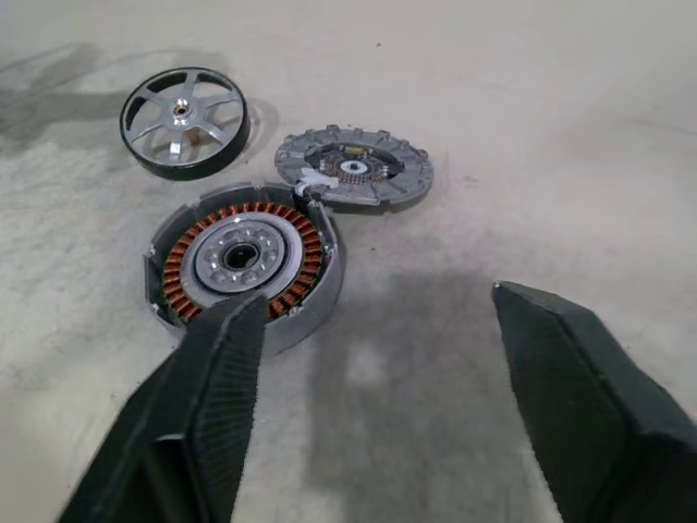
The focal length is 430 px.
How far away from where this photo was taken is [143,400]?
6.4 centimetres

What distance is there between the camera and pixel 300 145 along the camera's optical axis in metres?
0.273

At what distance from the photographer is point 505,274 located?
0.209 metres

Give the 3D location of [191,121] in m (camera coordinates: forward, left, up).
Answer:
(0.288, 0.102, 0.094)

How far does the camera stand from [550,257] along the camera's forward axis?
8.28 inches

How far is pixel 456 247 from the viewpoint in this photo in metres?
0.223

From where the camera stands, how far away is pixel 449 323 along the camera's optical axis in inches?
7.84

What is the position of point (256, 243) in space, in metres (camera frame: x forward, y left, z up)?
(0.215, 0.043, 0.009)

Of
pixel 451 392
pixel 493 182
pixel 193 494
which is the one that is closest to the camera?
pixel 193 494

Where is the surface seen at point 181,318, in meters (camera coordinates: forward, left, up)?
(0.197, 0.074, -0.026)

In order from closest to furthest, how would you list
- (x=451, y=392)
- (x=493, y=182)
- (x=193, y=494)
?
(x=193, y=494), (x=451, y=392), (x=493, y=182)

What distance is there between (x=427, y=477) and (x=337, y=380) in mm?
53

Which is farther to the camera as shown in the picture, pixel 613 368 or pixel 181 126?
pixel 181 126

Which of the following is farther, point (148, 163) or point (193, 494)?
point (148, 163)

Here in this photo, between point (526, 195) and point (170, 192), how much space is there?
0.718 feet

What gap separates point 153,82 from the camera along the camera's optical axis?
0.290 m

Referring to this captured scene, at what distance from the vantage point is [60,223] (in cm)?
27.6

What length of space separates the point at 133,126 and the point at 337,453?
252 mm

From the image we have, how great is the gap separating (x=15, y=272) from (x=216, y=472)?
260mm

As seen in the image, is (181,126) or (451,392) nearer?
(451,392)

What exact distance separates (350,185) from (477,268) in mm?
81

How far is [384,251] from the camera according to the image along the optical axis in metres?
0.231

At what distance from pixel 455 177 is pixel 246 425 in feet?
0.671
